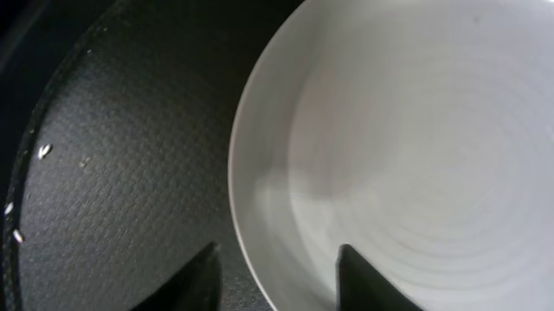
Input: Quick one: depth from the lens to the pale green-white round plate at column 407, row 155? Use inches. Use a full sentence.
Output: The pale green-white round plate at column 407, row 155 lies at roughly 5.0 inches from the camera.
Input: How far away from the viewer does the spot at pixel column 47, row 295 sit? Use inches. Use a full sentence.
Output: Relative to the camera, the spot at pixel column 47, row 295 sits at a depth of 5.9 inches.
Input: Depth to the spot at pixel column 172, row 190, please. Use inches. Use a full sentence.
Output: From where the picture was taken, the spot at pixel column 172, row 190 is about 5.6 inches away.
